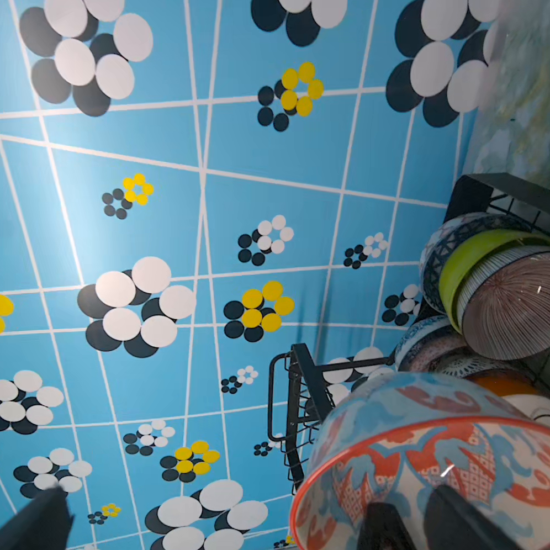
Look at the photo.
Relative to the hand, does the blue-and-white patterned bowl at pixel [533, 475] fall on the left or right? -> Right.
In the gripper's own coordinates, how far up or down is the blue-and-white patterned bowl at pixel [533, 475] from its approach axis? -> Down by 5.7 centimetres.
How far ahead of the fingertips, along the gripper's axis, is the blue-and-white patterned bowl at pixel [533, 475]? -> 5.7 centimetres.
